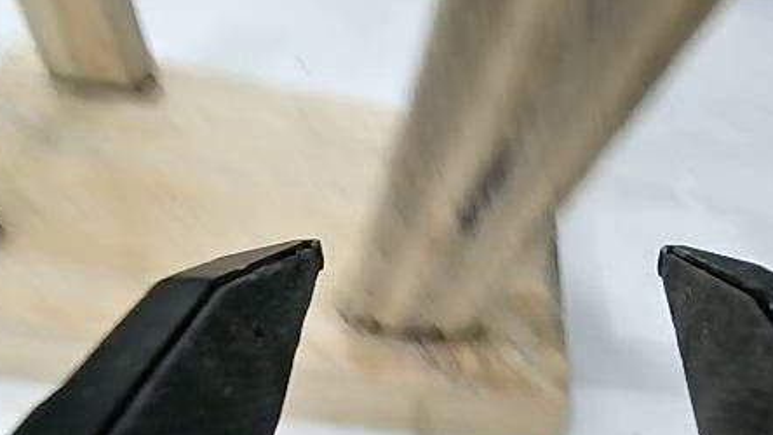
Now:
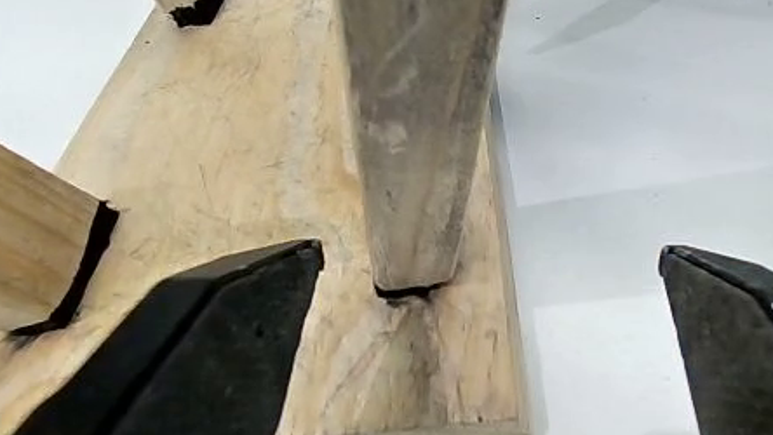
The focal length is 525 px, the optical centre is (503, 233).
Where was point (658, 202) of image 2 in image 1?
[585, 379]
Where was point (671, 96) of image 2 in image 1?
[621, 278]
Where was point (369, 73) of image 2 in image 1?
moved
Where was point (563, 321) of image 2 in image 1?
out of view
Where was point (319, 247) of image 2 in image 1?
on the gripper
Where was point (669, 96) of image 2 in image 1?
[619, 278]
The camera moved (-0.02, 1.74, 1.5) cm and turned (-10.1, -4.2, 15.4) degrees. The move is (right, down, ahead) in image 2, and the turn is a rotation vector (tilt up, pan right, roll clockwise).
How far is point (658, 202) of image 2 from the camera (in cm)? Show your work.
Match in image 1: (585, 379)
Lens distortion: small
Corrected for the turn = (585, 379) rotated by (10.1, 4.2, -15.4) degrees = (645, 254)
Parallax in y = 254 - 202 = 52 px
Pixels from centre = 254 - 233 = 21 px
Depth = (focal length * move down - pixels from centre * move ahead) / parallax = (525 * 1.74 - 21 * 1.5) / 52 = (913.5 - 31.5) / 52 = 882 / 52 = 17.0 cm
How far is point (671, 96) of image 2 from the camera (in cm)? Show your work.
Match in image 1: (621, 278)
Lens distortion: small
Corrected for the turn = (621, 278) rotated by (10.1, 4.2, -15.4) degrees = (658, 147)
Parallax in y = 147 - 96 = 51 px
Pixels from centre = 147 - 233 = -86 px
Depth = (focal length * move down - pixels from centre * move ahead) / parallax = (525 * 1.74 - (-86) * 1.5) / 51 = (913.5 - (-129)) / 51 = 1042.5 / 51 = 20.4 cm
